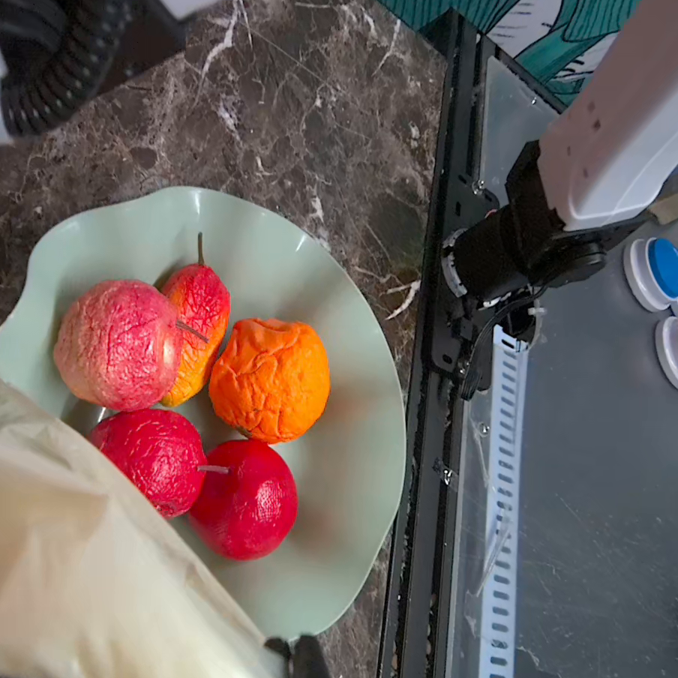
width across the orange fruit at (273, 370):
7 centimetres.
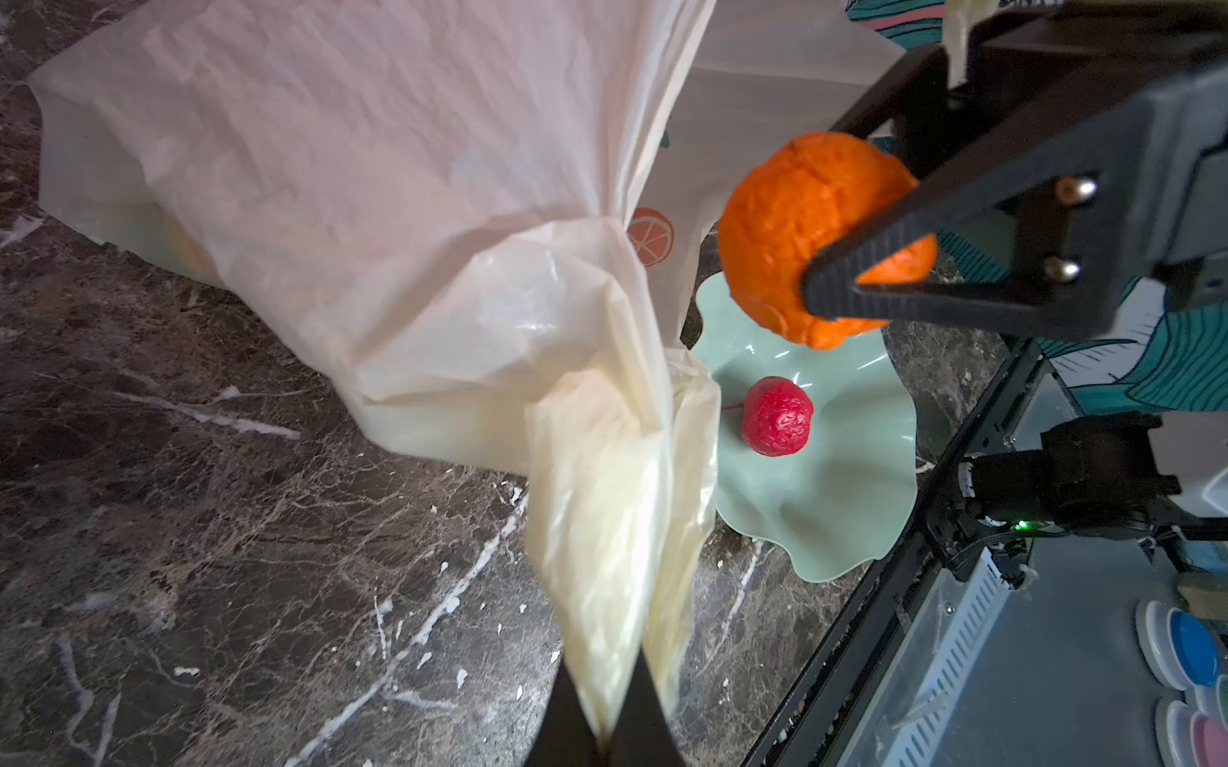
width across the red fruit at (778, 408):
5 centimetres.
